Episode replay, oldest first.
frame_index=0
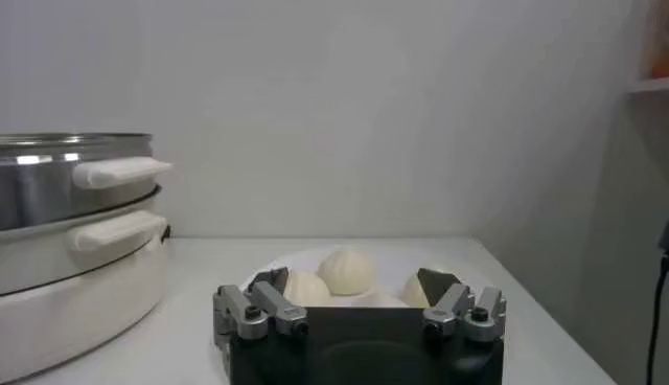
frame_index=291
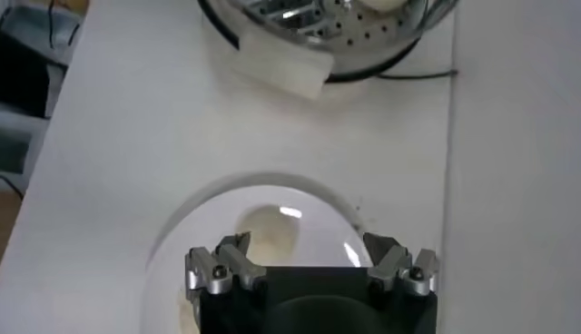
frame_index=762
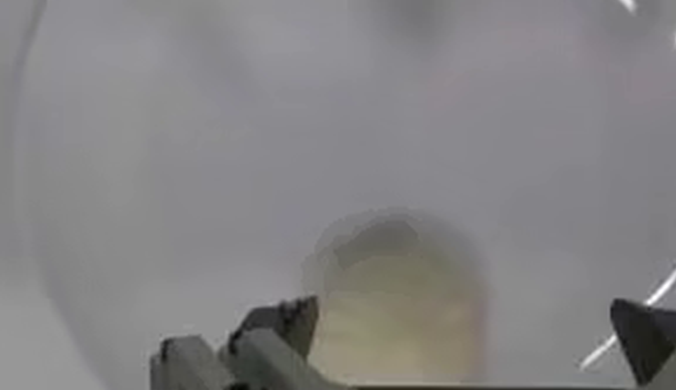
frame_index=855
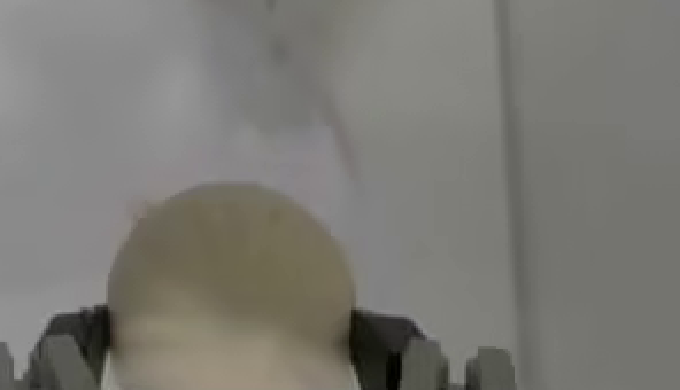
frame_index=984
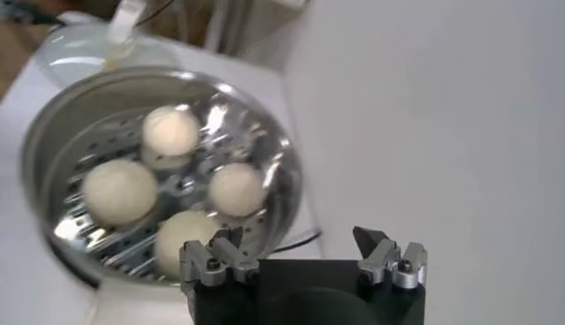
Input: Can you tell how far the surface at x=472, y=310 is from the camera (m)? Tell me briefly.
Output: Roughly 0.296m.
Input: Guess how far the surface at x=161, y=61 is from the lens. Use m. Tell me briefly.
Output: Depth: 0.680m.
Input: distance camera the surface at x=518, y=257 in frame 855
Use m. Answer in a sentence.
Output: The surface at x=518, y=257 in frame 855 sits about 0.466m away.
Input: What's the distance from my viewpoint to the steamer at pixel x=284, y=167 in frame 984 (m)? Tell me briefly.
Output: Approximately 0.441m.
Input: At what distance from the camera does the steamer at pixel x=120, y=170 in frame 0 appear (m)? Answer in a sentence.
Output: It's roughly 0.312m from the lens.
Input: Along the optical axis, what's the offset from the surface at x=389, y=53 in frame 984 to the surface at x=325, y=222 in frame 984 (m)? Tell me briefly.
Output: About 0.105m further away.
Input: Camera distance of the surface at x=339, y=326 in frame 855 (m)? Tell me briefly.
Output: 0.221m or so.
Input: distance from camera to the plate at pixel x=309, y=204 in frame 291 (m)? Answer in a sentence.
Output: The depth is 0.423m.
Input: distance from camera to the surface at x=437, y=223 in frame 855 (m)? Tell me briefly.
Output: Around 0.443m.
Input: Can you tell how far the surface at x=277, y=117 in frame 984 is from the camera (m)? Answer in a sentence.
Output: That's 0.723m.
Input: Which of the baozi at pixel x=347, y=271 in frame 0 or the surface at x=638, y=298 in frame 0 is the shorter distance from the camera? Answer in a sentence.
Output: It's the baozi at pixel x=347, y=271 in frame 0.
